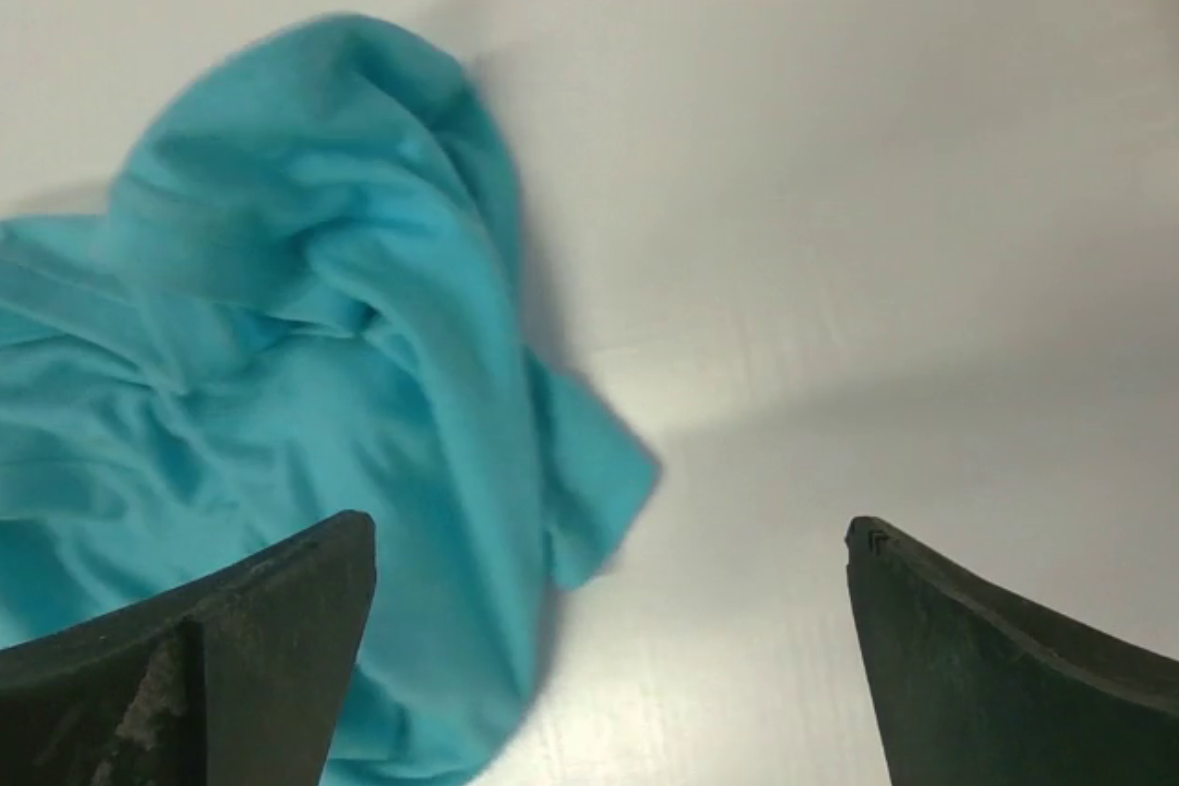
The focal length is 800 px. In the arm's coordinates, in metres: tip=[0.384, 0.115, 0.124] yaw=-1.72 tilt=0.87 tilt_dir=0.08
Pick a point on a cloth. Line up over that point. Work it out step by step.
Cloth: pixel (154, 379)
Where the gripper would land: (711, 480)
Error right in the image ≈ -0.168 m
Error up in the image ≈ 0.031 m
Image right, in the arm's axes = (cos(yaw), sin(yaw)) = (cos(-1.72), sin(-1.72)) = (-0.149, -0.989)
Image up, in the arm's axes = (-sin(yaw), cos(yaw)) = (0.989, -0.149)
Move = error right * image right + error up * image up = -0.168 * (-0.149, -0.989) + 0.031 * (0.989, -0.149) = (0.056, 0.162) m
Goal = tip + move = (0.384, 0.115) + (0.056, 0.162) = (0.440, 0.277) m
Distance to move = sqrt(0.056^2 + 0.162^2) = 0.171 m
Lined up already (within 0.02 m)? 0.171 >= 0.02, so no
